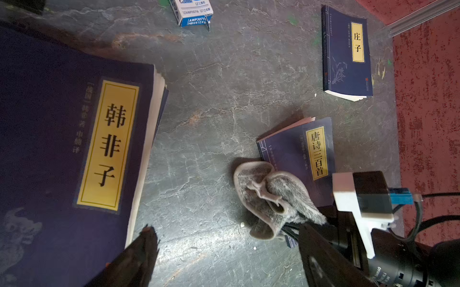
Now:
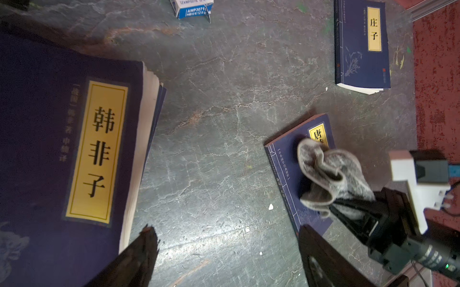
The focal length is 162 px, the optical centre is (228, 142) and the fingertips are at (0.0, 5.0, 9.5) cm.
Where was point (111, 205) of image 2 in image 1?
[120, 193]
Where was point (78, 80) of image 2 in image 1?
[92, 79]
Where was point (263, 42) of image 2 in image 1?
[258, 51]
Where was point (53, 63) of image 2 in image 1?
[68, 64]
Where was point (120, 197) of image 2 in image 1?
[129, 186]
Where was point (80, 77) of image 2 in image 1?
[94, 77]
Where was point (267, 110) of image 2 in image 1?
[261, 113]
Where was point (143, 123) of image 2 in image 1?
[151, 119]
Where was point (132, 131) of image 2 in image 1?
[142, 126]
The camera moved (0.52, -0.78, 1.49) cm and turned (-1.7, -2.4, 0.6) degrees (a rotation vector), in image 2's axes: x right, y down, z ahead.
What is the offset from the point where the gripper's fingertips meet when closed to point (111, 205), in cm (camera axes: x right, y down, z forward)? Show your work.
Same point in image 1: (120, 193)
Lens distortion: small
Without the rotation = (120, 193) rotated by (1.7, 2.4, -0.6) degrees = (131, 188)
Parallax in x = 131 - 111 = 20 px
Pixels from centre = 131 - 228 = -97 px
Depth = (focal length · move right - pixels from centre · move ahead) / parallax = (162 · 0.52 - (-97) · 1.49) / 20 = (84.24 - (-144.53)) / 20 = 228.77 / 20 = 11.4 cm
Right of the camera ≈ -8.2 cm
Down from the camera ≈ 4.2 cm
Offset = (right, down, depth) - fingertips = (-8.2, 4.2, 11.4) - (0.0, 5.0, 9.5) = (-8.2, -0.8, 1.9) cm
Between the fingers? no
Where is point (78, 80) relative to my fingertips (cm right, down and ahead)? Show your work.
Same point in image 1: (92, 79)
Lens distortion: small
Without the rotation = (92, 79) rotated by (1.7, 2.4, -0.6) degrees = (101, 77)
Parallax in x = 101 - 78 = 23 px
Pixels from centre = 101 - 228 = -127 px
Depth = (focal length · move right - pixels from centre · move ahead) / parallax = (162 · 0.52 - (-127) · 1.49) / 23 = (84.24 - (-189.23)) / 23 = 273.47 / 23 = 11.9 cm
Right of the camera ≈ -11.0 cm
Down from the camera ≈ -4.3 cm
Offset = (right, down, depth) - fingertips = (-11.0, -4.3, 11.9) - (0.0, 5.0, 9.5) = (-11.0, -9.3, 2.4) cm
Between the fingers? no
